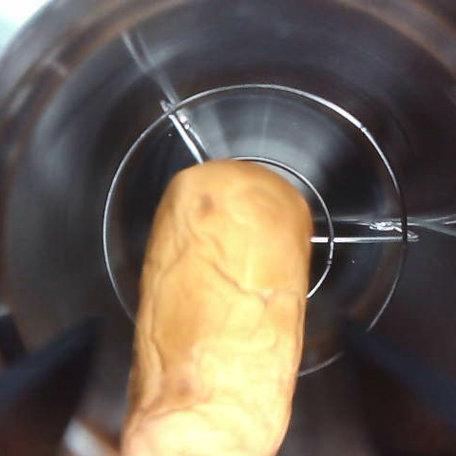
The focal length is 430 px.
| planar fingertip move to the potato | Right by 1 mm, up by 13 mm. |
